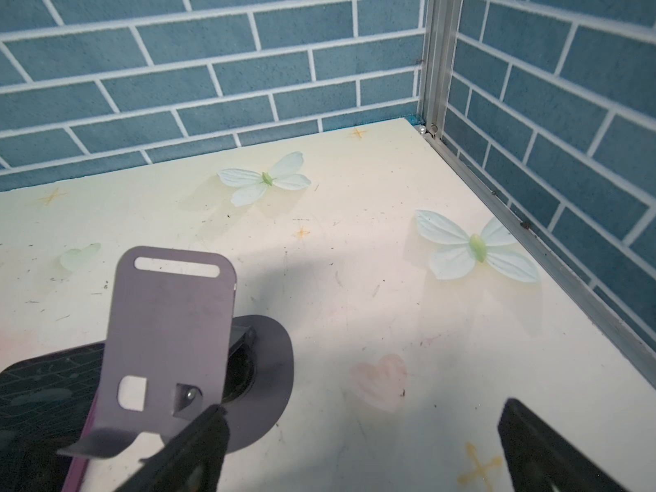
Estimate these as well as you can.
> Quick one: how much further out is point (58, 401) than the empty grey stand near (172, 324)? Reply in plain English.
The front-to-back separation from the empty grey stand near (172, 324) back to point (58, 401) is 50mm.
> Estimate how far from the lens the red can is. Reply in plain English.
No red can in view, so I can't say.
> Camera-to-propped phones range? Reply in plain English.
I don't see any propped phones in this image.
